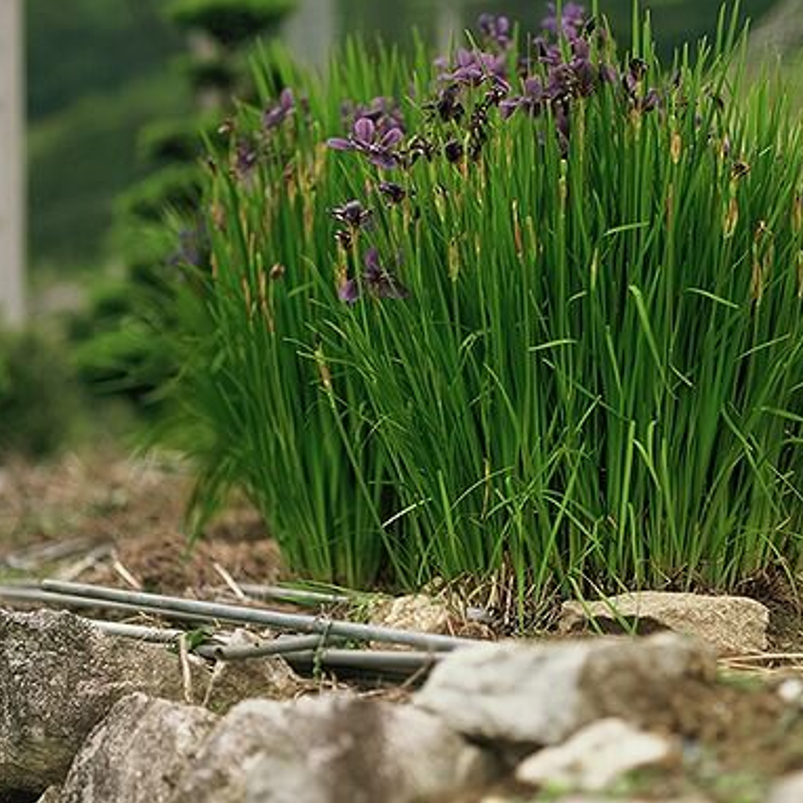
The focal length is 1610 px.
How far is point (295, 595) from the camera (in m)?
3.255
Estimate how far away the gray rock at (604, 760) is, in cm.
215.8
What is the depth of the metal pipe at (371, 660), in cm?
270.9
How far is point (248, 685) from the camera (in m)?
2.855
